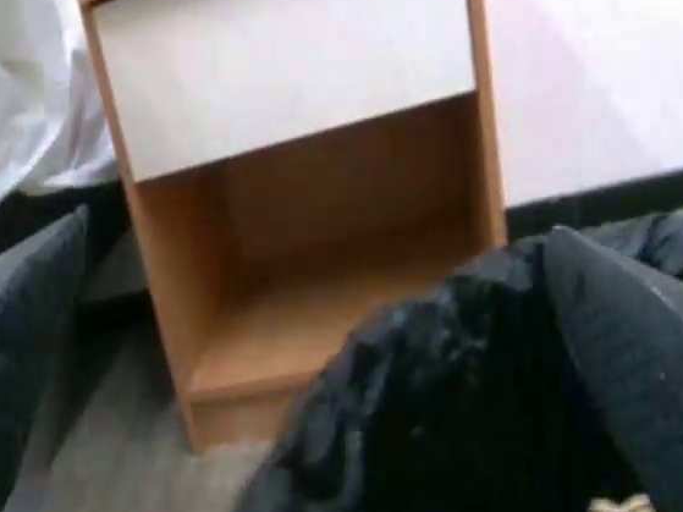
Depth estimate for the point at (331,89), please. Measure in centimeters.
58.2 cm.
Along the viewing direction, how far away is the point at (488,155)? Measure in centimeters.
61.8 cm.
Give me the range from the camera to the point at (624,31). Measure in centimeters.
86.5 cm.
The point at (49,494) or the point at (11,80), which one's closer?
The point at (11,80).
how far is the point at (342,39) from the point at (49,494) in real life
Measure in centimeters.
54.4 cm.
Under 120 cm from the camera, the point at (342,39)? (yes/no)
Yes.
Estimate, in the real 3D scene, the distance from the point at (11,80) to the point at (488,155). Measure in centimeters.
44.4 cm.
